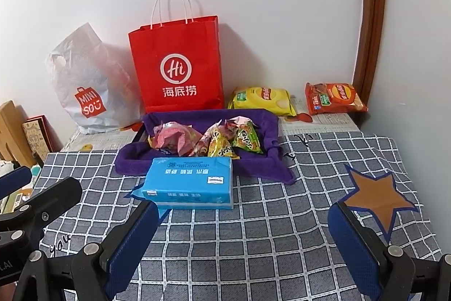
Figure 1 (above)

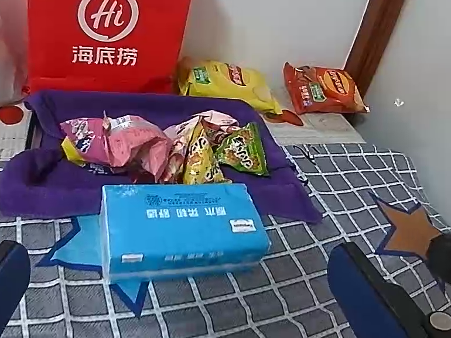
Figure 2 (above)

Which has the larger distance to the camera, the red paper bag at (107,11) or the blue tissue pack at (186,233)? the red paper bag
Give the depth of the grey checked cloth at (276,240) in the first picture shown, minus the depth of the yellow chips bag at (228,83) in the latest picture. -0.287 m
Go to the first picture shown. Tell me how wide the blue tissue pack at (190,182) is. around 0.095 m
